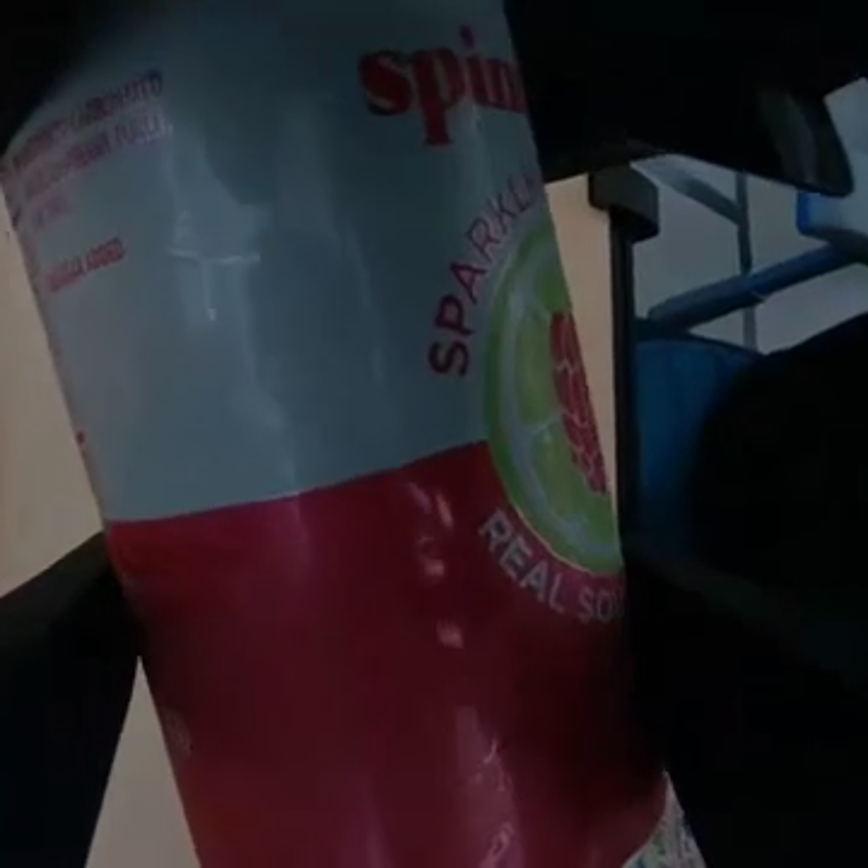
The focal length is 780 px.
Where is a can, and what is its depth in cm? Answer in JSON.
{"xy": [273, 184], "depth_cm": 7.1}
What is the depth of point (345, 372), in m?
0.074
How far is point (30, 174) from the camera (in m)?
0.079
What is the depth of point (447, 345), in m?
0.075
